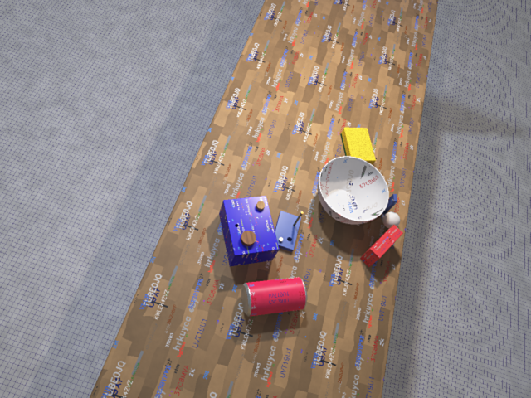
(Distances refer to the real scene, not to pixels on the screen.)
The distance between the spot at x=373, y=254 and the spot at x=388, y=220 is 116 millimeters.
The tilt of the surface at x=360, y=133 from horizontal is 0 deg.
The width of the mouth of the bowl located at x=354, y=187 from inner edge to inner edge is 163 millimeters.
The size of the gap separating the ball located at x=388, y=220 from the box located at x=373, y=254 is 14 millimeters.
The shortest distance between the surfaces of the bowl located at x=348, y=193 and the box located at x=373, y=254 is 39 millimeters.
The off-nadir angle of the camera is 31 deg.
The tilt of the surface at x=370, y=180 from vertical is 23 deg.
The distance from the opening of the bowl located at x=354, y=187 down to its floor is 82 millimeters.
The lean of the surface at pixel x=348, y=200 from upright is 90 deg.
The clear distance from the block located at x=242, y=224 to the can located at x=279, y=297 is 51 millimeters.
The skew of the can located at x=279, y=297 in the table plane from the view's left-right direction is 10 deg.
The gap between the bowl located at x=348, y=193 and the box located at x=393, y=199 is 24 millimeters.
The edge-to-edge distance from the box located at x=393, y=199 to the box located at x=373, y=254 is 56 millimeters.
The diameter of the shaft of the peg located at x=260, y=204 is 19 millimeters.
